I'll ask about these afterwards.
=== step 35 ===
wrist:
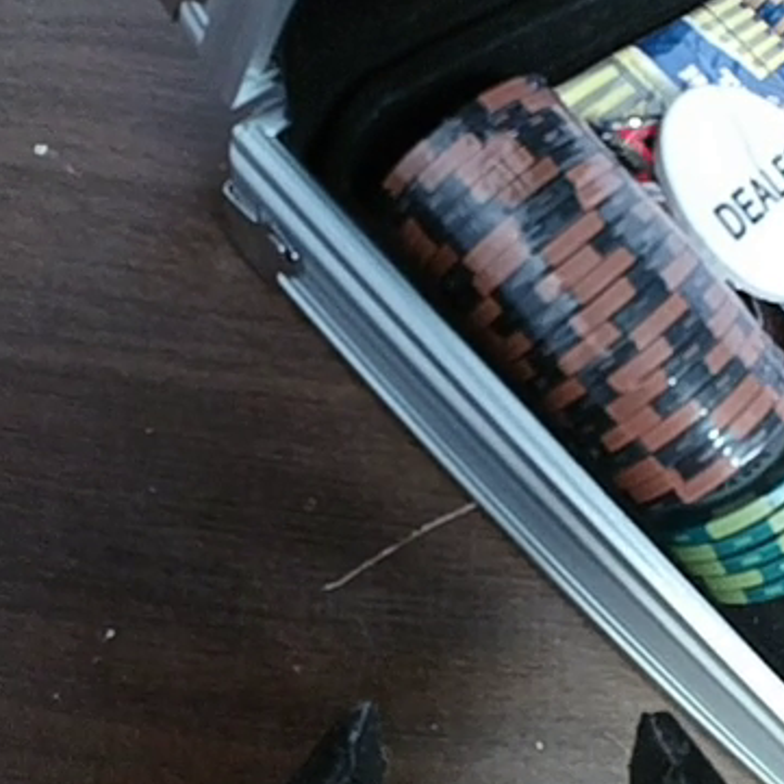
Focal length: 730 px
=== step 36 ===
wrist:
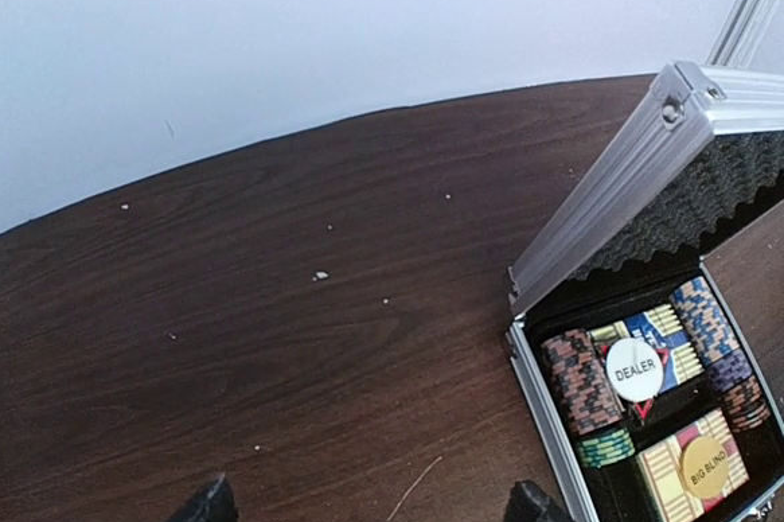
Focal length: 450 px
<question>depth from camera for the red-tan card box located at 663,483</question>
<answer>It's about 241 mm away.</answer>
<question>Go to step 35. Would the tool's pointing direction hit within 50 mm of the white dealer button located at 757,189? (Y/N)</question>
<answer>N.</answer>
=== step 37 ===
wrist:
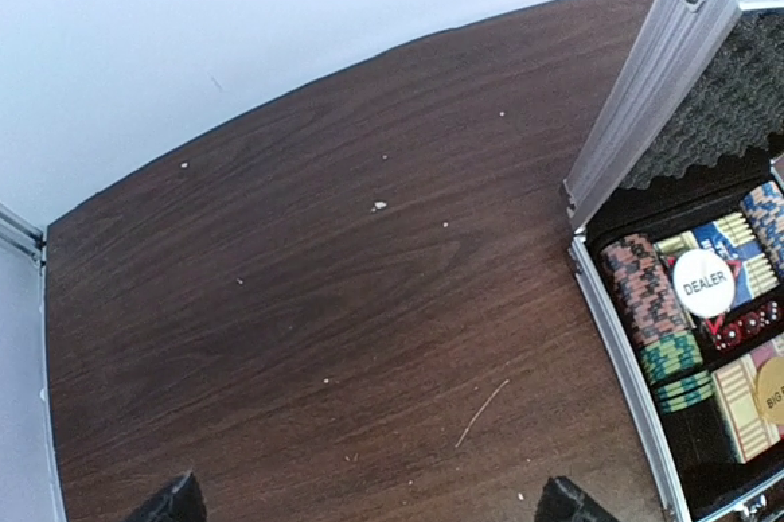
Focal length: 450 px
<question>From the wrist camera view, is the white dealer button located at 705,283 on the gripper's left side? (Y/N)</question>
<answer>N.</answer>
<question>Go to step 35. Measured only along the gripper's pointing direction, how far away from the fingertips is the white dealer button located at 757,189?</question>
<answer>68 mm forward.</answer>
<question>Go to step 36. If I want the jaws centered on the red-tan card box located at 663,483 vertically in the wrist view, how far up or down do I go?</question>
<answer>Go 144 mm down.</answer>
